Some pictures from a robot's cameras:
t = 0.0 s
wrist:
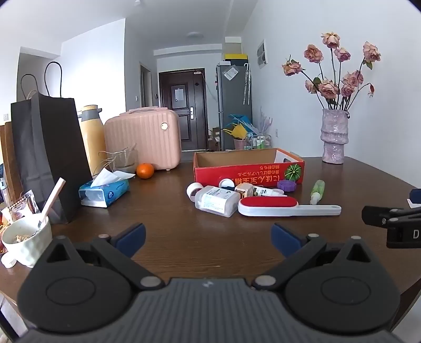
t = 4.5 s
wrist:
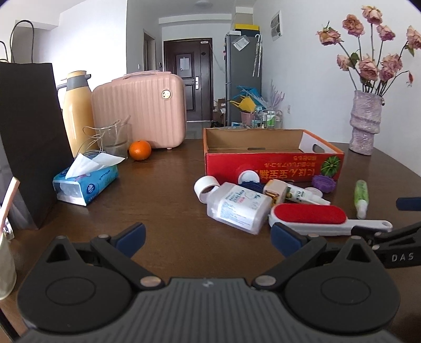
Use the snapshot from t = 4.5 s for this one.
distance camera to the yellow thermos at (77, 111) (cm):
54.4
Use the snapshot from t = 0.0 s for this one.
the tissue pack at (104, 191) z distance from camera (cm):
46.9
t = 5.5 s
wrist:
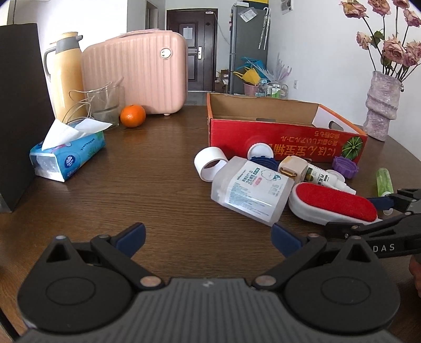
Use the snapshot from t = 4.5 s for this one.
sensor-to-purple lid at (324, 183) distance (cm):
36.6
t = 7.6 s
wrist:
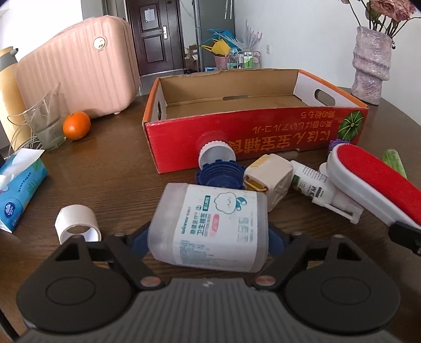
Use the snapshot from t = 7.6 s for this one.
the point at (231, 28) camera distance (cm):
230.1
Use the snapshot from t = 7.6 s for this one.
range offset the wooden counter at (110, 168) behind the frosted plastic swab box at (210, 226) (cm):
13.8
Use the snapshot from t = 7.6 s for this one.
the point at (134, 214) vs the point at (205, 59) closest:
point at (134, 214)
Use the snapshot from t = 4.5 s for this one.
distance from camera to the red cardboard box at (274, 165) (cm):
39.0
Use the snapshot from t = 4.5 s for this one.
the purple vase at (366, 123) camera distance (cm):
54.1
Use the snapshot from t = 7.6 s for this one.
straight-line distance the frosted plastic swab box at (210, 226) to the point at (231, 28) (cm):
312.1
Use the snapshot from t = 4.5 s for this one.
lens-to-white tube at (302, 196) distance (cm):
32.3
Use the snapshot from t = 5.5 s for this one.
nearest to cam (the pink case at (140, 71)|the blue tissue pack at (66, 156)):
blue tissue pack
